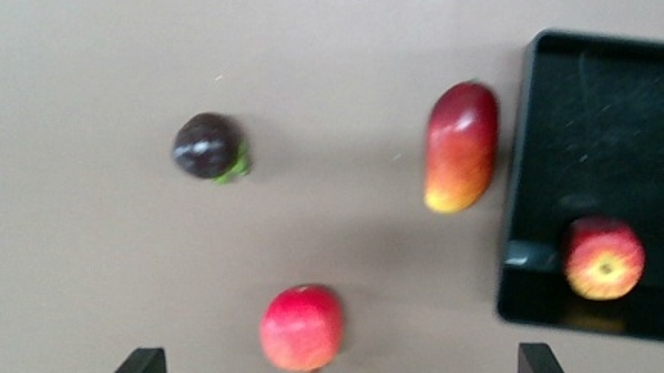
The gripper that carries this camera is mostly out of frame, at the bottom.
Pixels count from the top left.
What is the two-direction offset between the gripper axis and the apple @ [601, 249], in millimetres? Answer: right: 201, down: 70
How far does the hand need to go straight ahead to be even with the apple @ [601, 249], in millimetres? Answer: 351
